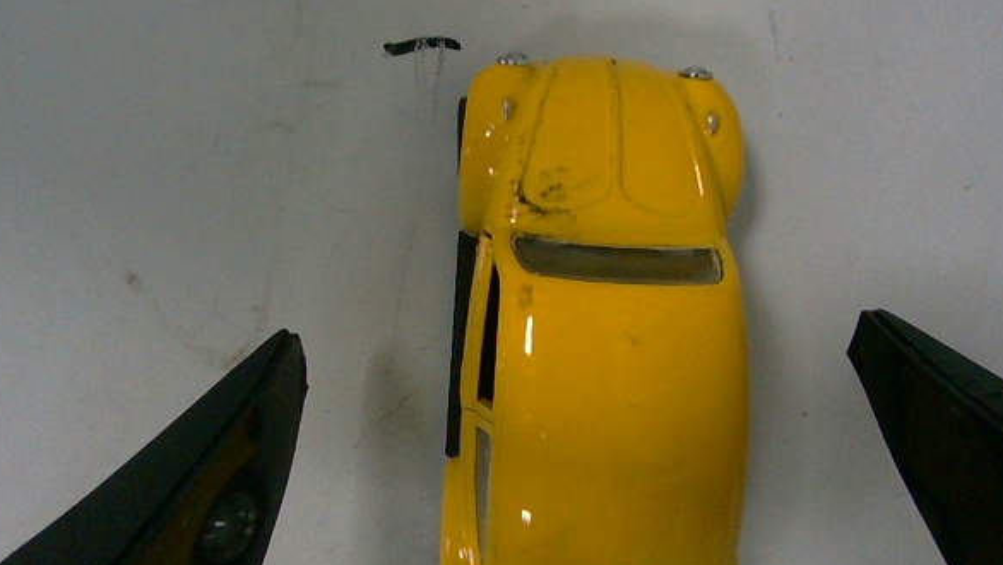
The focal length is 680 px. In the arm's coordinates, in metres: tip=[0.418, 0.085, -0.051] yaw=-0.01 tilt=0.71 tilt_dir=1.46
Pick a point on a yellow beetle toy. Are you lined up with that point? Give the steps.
Yellow beetle toy: at (608, 346)
Where the gripper would land if lowered straight down: (548, 335)
Gap right in the image ≈ 0.007 m
Gap up in the image ≈ -0.001 m
Image right, in the arm's axes = (cos(yaw), sin(yaw)) = (cos(-0.01), sin(-0.01)) = (1.000, -0.010)
Image up, in the arm's axes = (-sin(yaw), cos(yaw)) = (0.010, 1.000)
Move = gap right × image right + gap up × image up = 0.007 × (1.000, -0.010) + (-0.001) × (0.010, 1.000) = (0.007, -0.001) m
New position = tip + move = (0.418, 0.085) + (0.007, -0.001) = (0.425, 0.084) m
Length of the move = √(0.007² + (-0.001)²) = 0.007 m
Lined up (within 0.02 m)? 0.007 < 0.02, so yes
